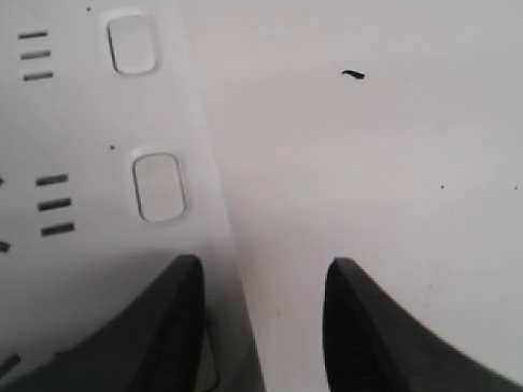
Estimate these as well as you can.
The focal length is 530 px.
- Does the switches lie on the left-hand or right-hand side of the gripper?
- The answer is left.
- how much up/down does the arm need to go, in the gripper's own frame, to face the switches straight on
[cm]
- Target offset 2.3 centimetres up.
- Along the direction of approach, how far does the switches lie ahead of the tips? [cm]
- 2.5 centimetres forward.
